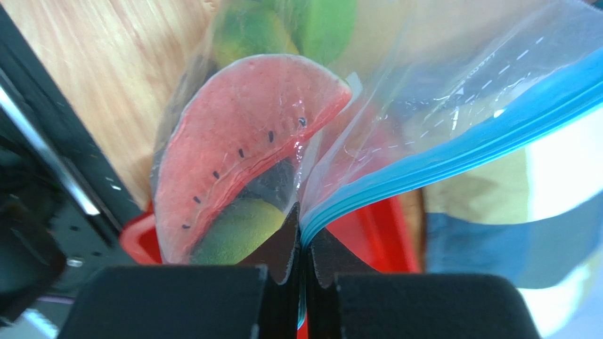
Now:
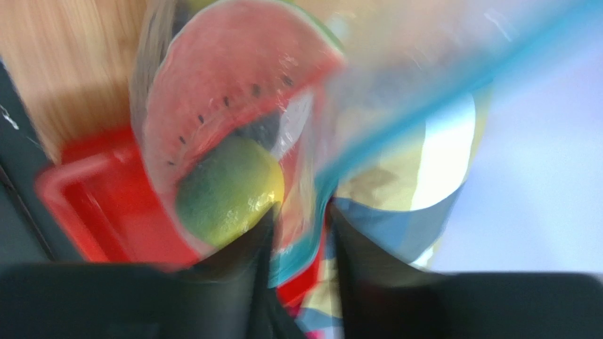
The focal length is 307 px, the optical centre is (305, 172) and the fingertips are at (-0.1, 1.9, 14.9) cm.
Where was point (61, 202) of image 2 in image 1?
[136, 252]
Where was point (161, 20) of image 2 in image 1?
[189, 82]
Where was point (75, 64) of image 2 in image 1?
[144, 133]
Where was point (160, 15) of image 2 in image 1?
[189, 76]
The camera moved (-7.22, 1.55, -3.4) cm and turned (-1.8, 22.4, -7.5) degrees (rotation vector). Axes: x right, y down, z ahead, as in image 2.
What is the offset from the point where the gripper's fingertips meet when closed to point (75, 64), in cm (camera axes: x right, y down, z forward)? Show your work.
Match in image 1: (144, 133)
Lens distortion: small
With the camera's turn undone = (144, 133) rotated by (1.8, -22.4, 7.5) degrees = (-52, 68)
Disparity in x = -52 - 75 = -127 px
Pixels from centre = -52 - 305 = -357 px
Depth = (focal length * move right - pixels from centre * move ahead) / disparity = (307 * (-7.22) - (-357) * (-3.4)) / (-127) = (-2216.54 - 1213.8) / (-127) = -3430.34 / (-127) = 27.0 cm
Right of the camera: about -20.6 cm
Down from the camera: about -9.7 cm
Offset = (right, down, depth) - fingertips = (-20.6, -9.7, 27.0) - (-0.1, 1.9, 14.9) = (-20.5, -11.6, 12.1) cm
Between the fingers? no
